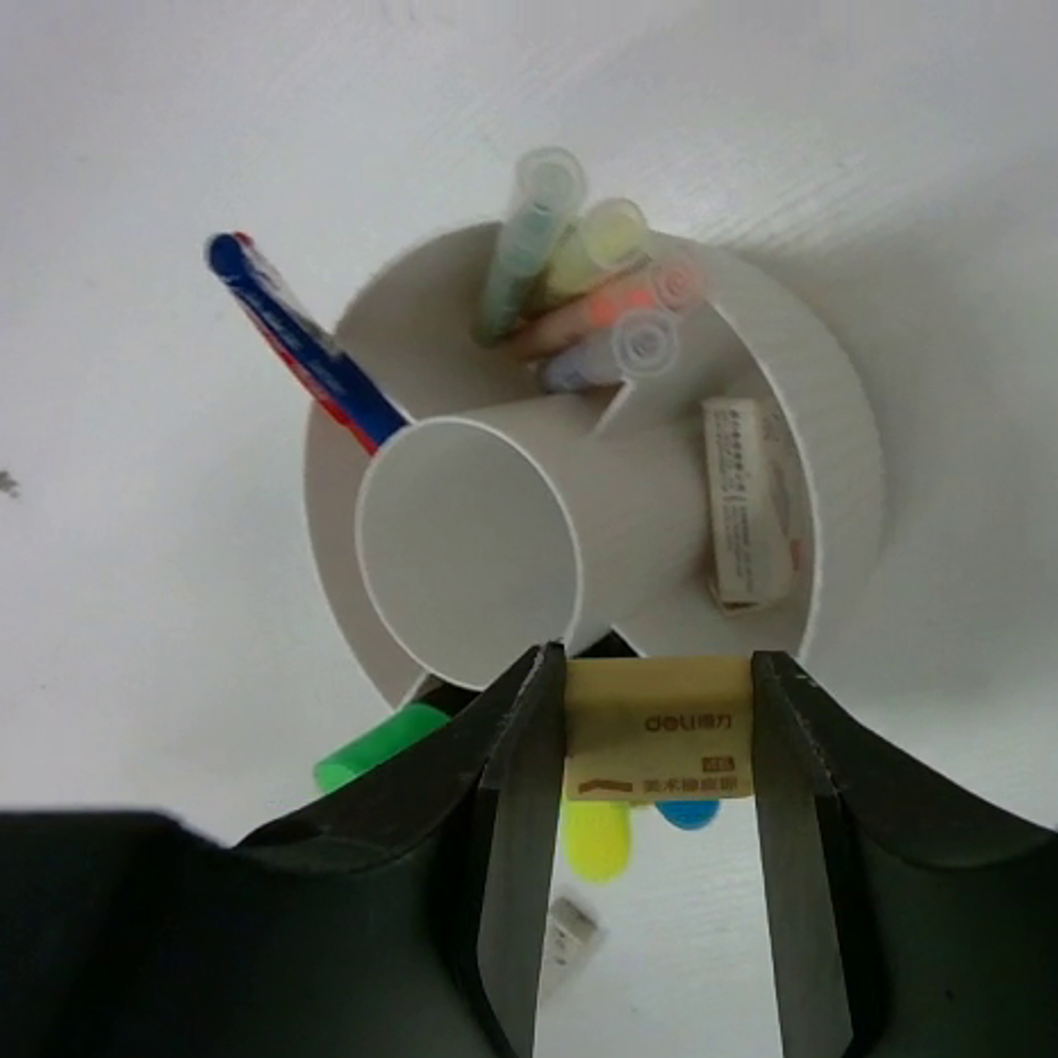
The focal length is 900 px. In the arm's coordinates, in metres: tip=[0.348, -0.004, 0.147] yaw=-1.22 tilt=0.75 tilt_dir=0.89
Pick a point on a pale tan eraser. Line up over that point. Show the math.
Pale tan eraser: pixel (660, 726)
Spot straight below the gripper: (656, 667)
Error right in the image ≈ 0.006 m
Error up in the image ≈ -0.005 m
Image right, in the arm's axes = (cos(yaw), sin(yaw)) = (cos(-1.22), sin(-1.22)) = (0.344, -0.939)
Image up, in the arm's axes = (-sin(yaw), cos(yaw)) = (0.939, 0.344)
Move = error right × image right + error up × image up = 0.006 × (0.344, -0.939) + (-0.005) × (0.939, 0.344) = (-0.003, -0.007) m
New position = tip + move = (0.348, -0.004) + (-0.003, -0.007) = (0.345, -0.011) m
Distance to move = √((-0.003)² + (-0.007)²) = 0.008 m
Lined up before moving (within 0.02 m)? 0.008 < 0.02, so yes
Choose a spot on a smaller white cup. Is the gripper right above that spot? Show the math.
Smaller white cup: pixel (515, 529)
Spot straight below the gripper: (656, 667)
Error right in the image ≈ -0.076 m
Error up in the image ≈ 0.004 m
Image right, in the arm's axes = (cos(yaw), sin(yaw)) = (cos(-1.22), sin(-1.22)) = (0.344, -0.939)
Image up, in the arm's axes = (-sin(yaw), cos(yaw)) = (0.939, 0.344)
Move = error right × image right + error up × image up = -0.076 × (0.344, -0.939) + 0.004 × (0.939, 0.344) = (-0.022, 0.073) m
New position = tip + move = (0.348, -0.004) + (-0.022, 0.073) = (0.326, 0.069) m
Distance to move = √((-0.022)² + 0.073²) = 0.076 m
Lined up (within 0.02 m)? 0.076 ≥ 0.02, so no
